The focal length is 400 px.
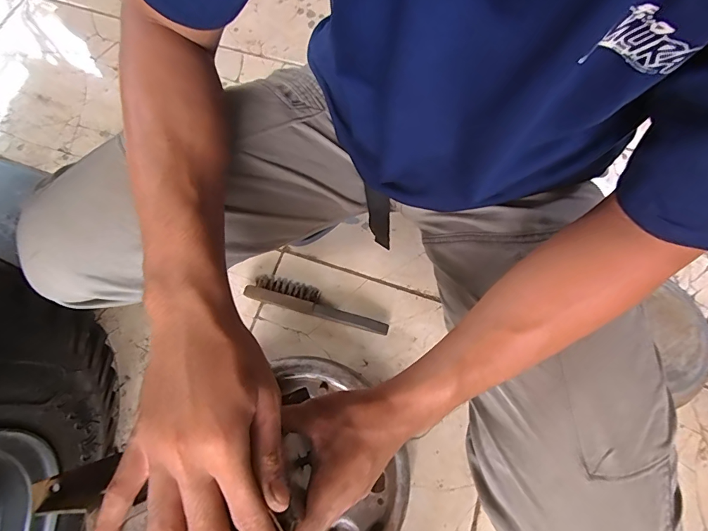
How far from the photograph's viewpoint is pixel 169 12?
261 millimetres

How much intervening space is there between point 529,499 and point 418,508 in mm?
300

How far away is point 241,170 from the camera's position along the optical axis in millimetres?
340

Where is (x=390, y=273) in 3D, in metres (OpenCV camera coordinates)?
(0.062, 0.012, 0.699)

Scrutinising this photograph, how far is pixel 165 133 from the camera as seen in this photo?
0.27 metres

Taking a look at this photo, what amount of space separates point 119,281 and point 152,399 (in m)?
0.14

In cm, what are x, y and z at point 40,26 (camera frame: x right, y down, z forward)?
(-75.7, -57.7, 89.7)

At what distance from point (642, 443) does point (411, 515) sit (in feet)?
1.16

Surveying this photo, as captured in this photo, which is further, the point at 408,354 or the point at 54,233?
the point at 408,354

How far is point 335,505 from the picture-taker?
277 mm

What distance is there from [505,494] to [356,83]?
0.36 meters

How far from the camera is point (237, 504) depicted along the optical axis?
210mm

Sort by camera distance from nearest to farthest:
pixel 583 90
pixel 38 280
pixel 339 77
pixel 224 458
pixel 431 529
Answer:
1. pixel 224 458
2. pixel 583 90
3. pixel 38 280
4. pixel 339 77
5. pixel 431 529

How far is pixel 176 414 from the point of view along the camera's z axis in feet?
0.69

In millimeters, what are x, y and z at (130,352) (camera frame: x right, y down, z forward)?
(-372, 144, 647)

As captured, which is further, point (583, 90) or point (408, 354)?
point (408, 354)

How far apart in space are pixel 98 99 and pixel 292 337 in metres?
0.65

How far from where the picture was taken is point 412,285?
2.273 ft

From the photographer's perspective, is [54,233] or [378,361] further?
[378,361]

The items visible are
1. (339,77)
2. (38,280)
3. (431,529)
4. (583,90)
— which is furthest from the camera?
(431,529)

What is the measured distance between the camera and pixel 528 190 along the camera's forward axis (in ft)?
1.21

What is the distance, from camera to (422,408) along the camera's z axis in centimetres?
30.7

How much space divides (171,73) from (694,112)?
328 millimetres
